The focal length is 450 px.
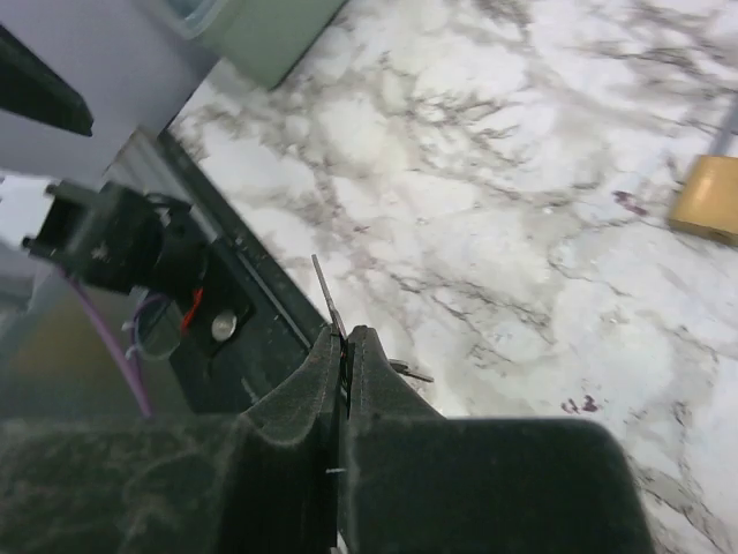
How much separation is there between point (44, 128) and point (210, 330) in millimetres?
385

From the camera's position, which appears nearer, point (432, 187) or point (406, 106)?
point (432, 187)

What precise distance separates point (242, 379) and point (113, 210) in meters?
0.18

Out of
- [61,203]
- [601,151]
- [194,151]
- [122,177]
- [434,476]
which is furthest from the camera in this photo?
[122,177]

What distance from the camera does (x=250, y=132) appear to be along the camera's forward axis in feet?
1.67

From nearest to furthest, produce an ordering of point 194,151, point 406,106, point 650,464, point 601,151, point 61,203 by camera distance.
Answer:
1. point 650,464
2. point 601,151
3. point 61,203
4. point 406,106
5. point 194,151

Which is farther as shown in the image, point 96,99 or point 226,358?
point 96,99

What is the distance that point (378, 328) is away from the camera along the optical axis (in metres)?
0.36

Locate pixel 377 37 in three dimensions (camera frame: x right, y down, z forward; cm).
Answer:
(0.5, -24.5, 45.3)

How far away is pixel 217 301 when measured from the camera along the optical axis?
1.466 feet

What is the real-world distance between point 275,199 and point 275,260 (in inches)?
2.64

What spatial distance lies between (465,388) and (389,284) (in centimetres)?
10.2

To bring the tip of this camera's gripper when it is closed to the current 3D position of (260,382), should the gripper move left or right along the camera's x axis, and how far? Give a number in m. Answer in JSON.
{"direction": "left", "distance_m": 0.093}

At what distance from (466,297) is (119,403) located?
391 mm

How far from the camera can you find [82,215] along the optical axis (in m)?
0.35

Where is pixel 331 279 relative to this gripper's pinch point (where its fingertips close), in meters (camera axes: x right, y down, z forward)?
(-0.030, -0.020, 0.245)

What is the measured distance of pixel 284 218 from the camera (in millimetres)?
443

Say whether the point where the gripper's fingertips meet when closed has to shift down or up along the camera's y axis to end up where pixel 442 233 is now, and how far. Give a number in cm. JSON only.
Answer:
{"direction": "up", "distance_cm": 5.6}

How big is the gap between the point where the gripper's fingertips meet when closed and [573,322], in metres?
0.19

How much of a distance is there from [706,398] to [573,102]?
21.7 centimetres

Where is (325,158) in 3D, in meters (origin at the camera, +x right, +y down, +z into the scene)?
(-0.045, -0.118, 0.439)

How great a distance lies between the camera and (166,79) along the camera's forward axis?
2.038 ft

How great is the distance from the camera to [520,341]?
30.0 centimetres

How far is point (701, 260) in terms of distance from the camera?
0.26 m

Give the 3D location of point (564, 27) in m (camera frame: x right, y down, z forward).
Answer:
(0.151, -0.199, 0.352)

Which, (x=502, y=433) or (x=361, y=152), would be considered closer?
(x=502, y=433)

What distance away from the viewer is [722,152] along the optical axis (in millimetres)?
273
